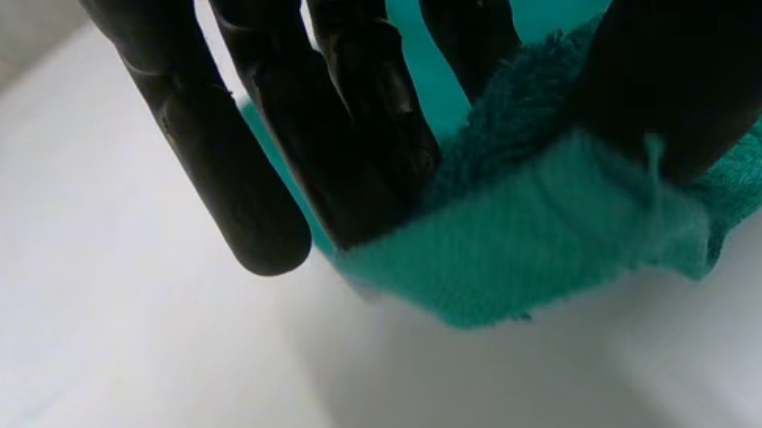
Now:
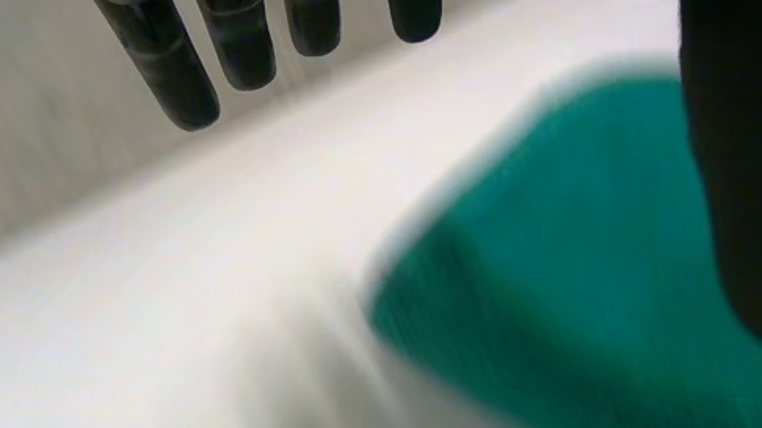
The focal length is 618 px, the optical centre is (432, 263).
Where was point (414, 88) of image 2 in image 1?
out of view
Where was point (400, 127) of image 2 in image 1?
out of view
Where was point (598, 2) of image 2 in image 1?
out of view
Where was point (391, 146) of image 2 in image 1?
out of view
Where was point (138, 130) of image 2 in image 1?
out of view
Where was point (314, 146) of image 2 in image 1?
out of view
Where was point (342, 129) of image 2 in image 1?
out of view
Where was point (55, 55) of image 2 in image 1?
out of view
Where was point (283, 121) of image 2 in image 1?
out of view
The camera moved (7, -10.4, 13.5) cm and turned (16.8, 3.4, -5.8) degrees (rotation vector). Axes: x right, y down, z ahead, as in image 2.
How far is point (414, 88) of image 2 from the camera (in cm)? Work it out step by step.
In image 1: out of view, so can't triangulate
Depth ≈ 57.0 cm
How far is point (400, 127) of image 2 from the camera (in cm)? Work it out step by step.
In image 1: out of view, so can't triangulate
Depth ≈ 51.0 cm
